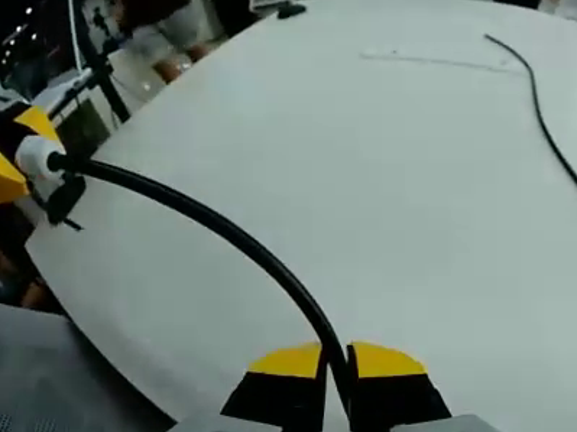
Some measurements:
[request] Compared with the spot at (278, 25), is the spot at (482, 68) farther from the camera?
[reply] no
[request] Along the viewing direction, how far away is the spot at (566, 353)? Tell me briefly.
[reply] The z-distance from the camera to the spot at (566, 353) is 0.131 m.
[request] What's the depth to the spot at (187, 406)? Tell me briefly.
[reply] Measured from the camera, the spot at (187, 406) is 0.192 m away.
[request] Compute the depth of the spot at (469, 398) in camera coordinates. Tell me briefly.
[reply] The spot at (469, 398) sits 0.145 m from the camera.
